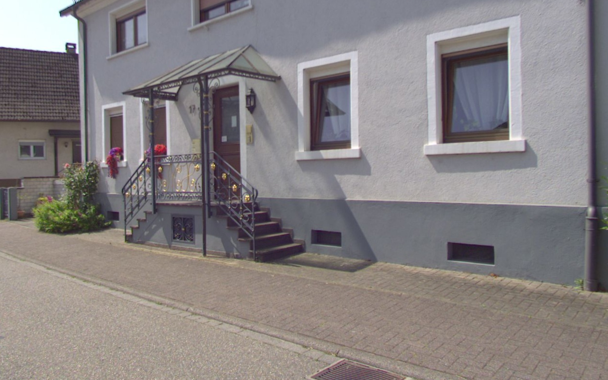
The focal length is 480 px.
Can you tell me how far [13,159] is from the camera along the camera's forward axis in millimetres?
24509

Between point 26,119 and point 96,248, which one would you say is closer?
point 96,248

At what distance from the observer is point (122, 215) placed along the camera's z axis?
11710mm

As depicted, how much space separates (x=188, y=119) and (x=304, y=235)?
12.4ft

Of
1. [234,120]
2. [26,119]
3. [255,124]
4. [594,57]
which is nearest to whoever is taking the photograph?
[594,57]

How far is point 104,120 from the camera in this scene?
12.3m

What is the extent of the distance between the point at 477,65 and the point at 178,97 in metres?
6.06

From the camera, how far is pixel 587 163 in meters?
5.87

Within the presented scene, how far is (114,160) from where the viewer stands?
11.9 meters

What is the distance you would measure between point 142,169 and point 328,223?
3.89m

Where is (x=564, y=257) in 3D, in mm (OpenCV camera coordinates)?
(2950, 741, 5954)

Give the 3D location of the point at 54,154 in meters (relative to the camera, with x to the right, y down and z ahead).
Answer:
(-14.01, -1.94, 25.53)

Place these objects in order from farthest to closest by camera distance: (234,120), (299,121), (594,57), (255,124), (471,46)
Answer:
(234,120) → (255,124) → (299,121) → (471,46) → (594,57)

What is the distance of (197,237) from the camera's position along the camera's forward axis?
8439 millimetres

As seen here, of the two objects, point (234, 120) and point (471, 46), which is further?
point (234, 120)

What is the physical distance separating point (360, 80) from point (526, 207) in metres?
2.92

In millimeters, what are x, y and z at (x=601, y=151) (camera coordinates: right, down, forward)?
(3266, -422, 5772)

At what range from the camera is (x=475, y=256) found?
6781 millimetres

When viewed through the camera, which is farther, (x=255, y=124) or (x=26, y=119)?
(x=26, y=119)

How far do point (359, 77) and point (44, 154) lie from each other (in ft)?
100

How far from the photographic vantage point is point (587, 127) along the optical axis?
5842 millimetres

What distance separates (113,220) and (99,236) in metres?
1.50

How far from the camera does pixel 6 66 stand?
86.3ft
